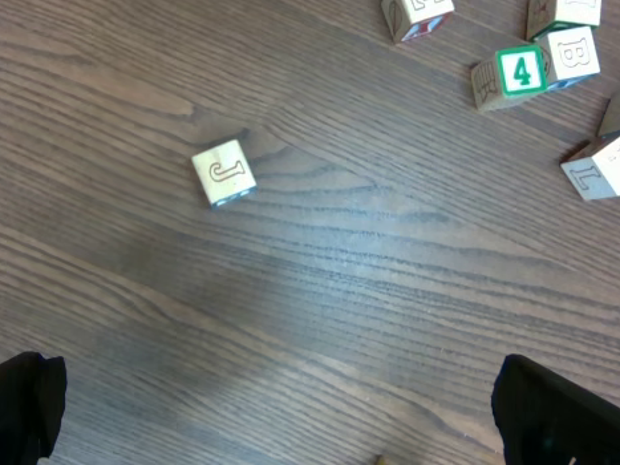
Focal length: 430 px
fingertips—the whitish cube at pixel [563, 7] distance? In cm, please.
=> Around 31.3 centimetres to the whitish cube at pixel [563, 7].
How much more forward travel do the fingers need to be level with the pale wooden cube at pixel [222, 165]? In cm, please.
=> The pale wooden cube at pixel [222, 165] is 17.5 centimetres ahead.
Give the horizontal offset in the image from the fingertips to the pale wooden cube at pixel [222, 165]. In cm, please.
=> 2.4 centimetres left, approximately.
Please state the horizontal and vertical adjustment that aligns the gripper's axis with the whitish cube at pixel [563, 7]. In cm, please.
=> The in-plane displacement from the gripper axis to the whitish cube at pixel [563, 7] amounts to 19.1 centimetres right and 7.8 centimetres up.
